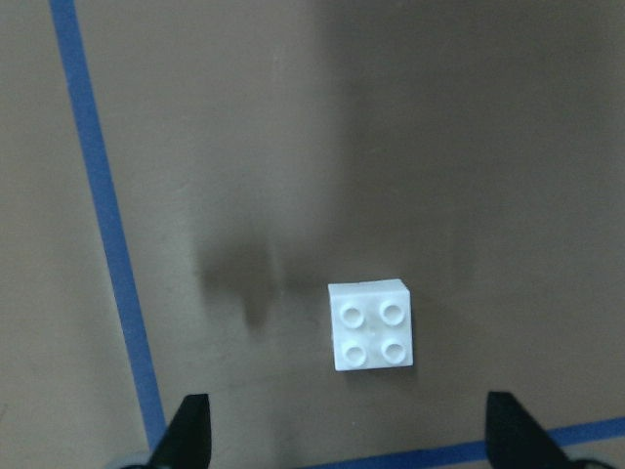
1. Not the length, the width: how wide is the block near (x=372, y=324)? Reply in plain English.
Approximately 30mm.
2. What depth does the camera see the block near (x=372, y=324) at? Reply in plain English.
Estimated at 174mm.
